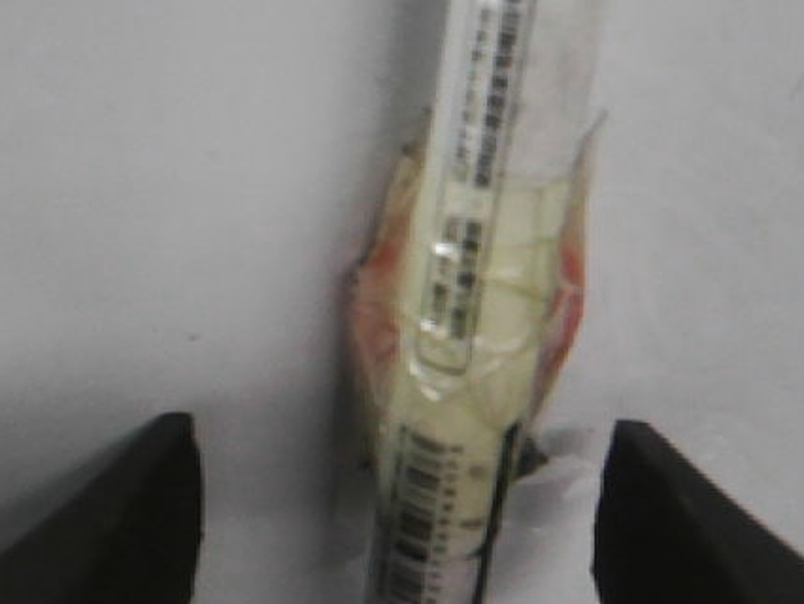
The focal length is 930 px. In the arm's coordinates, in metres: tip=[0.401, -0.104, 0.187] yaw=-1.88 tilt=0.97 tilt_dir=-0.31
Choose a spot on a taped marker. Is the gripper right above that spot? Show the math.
Taped marker: at (472, 182)
Where the gripper would land: (403, 483)
Gap right in the picture ≈ 0.004 m
Gap up in the picture ≈ 0.014 m
Picture right, in the arm's axes = (cos(yaw), sin(yaw)) = (cos(-1.88), sin(-1.88)) = (-0.304, -0.953)
Picture up, in the arm's axes = (-sin(yaw), cos(yaw)) = (0.953, -0.304)
Move = gap right × picture right + gap up × picture up = 0.004 × (-0.304, -0.953) + 0.014 × (0.953, -0.304) = (0.012, -0.008) m
New position = tip + move = (0.401, -0.104) + (0.012, -0.008) = (0.413, -0.112) m
Length of the move = √(0.012² + (-0.008)²) = 0.014 m
Lined up (within 0.02 m)? 0.014 < 0.02, so yes
